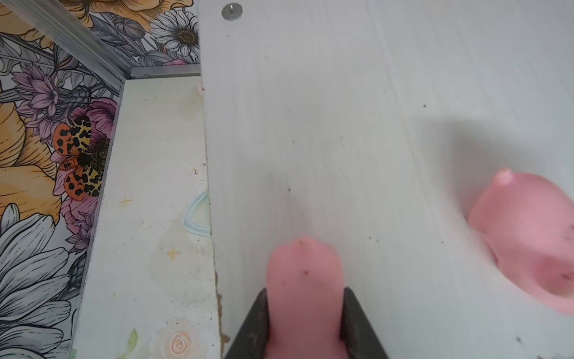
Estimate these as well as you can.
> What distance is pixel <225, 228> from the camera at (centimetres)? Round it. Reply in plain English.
Seen from the camera, pixel <225, 228> lies at a depth of 12 centimetres.
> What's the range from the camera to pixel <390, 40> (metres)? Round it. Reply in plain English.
The camera sees pixel <390, 40> at a depth of 0.13 metres.
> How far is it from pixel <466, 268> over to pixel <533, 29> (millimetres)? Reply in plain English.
The distance of pixel <466, 268> from pixel <533, 29> is about 120 millimetres.
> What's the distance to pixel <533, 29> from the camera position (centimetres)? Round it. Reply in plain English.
Pixel <533, 29> sits 12 centimetres from the camera.
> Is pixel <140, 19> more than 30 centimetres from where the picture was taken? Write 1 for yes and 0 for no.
1
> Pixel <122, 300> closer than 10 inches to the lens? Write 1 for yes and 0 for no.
0
